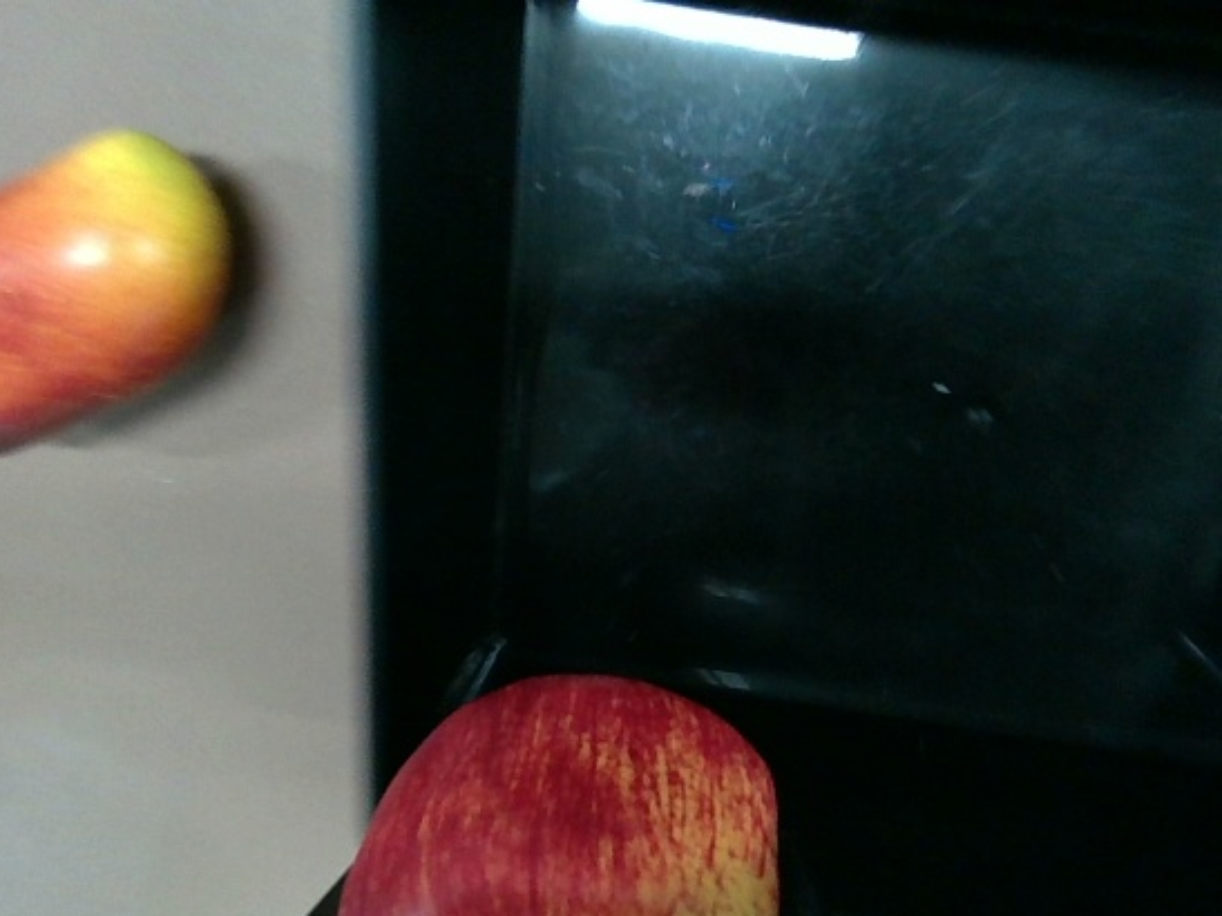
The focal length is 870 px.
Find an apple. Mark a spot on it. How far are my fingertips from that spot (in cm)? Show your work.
Where the fingertips would meet: at (584, 873), depth: about 16.4 cm
Apple: at (559, 894), depth: about 11.1 cm
Ahead = object depth - fingertip depth = 11.1 - 16.4 = -5.3 cm
Right of the fingertips: about 0.0 cm
Down from the fingertips: about -1.8 cm
Distance = sqrt(ahead^2 + right^2 + down^2) = sqrt((-5.3)^2 + 0.0^2 + (-1.8)^2) = 5.6 cm
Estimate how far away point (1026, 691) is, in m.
0.304
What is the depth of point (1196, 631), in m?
0.289
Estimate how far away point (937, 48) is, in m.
0.227
